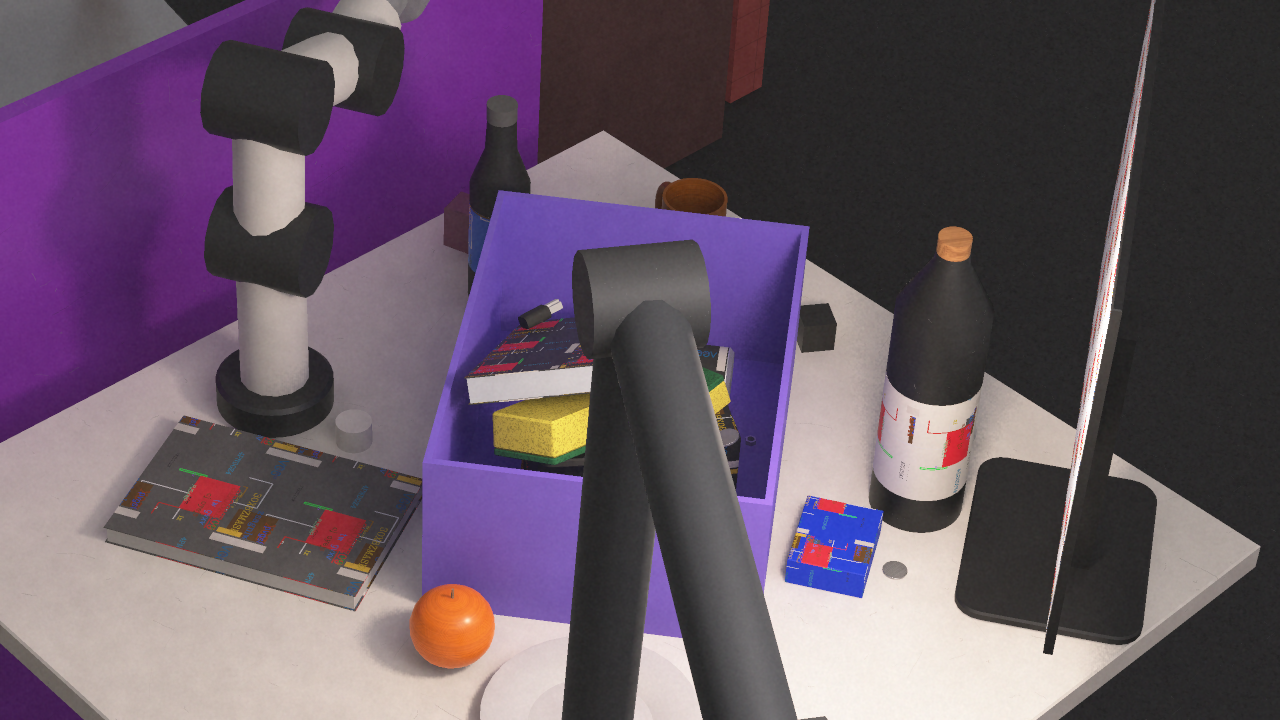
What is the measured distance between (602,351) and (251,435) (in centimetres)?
92.0

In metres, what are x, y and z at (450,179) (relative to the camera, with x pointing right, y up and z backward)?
(-0.210, 0.200, -3.174)

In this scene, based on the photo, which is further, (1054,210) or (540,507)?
(1054,210)

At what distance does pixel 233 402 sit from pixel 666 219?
44.6 cm

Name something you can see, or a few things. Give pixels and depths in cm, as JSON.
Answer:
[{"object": "book", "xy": [266, 512], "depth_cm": 261.0}, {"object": "plug", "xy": [539, 314], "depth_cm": 269.0}]

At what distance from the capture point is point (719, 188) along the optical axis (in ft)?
9.458

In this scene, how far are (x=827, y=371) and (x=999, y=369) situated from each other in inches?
52.87

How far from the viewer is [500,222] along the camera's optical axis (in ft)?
8.999

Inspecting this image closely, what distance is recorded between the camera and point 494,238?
2710mm

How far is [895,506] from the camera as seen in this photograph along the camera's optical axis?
2651mm

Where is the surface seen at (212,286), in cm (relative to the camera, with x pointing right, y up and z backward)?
(-44.3, 7.6, -297.6)

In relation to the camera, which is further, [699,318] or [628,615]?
[628,615]

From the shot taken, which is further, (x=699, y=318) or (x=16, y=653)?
(x=16, y=653)

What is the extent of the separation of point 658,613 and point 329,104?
21.26 inches

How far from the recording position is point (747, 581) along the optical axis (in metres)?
1.709

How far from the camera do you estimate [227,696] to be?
2.457m

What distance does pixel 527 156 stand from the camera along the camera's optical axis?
3255mm

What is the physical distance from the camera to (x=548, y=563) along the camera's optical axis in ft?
8.211
